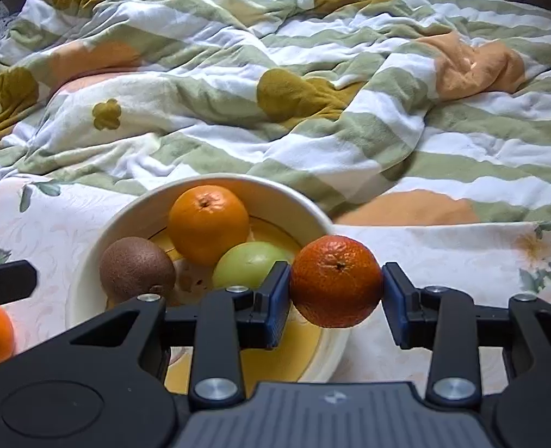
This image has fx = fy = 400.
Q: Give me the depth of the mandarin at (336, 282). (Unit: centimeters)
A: 12.5 centimeters.
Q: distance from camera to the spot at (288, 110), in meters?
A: 0.641 meters.
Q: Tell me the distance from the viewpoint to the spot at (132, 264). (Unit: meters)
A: 0.258 meters.
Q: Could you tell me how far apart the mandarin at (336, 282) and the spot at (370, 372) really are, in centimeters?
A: 14.3 centimeters.
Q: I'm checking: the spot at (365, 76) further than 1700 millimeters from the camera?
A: No.
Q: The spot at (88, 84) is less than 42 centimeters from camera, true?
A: No.
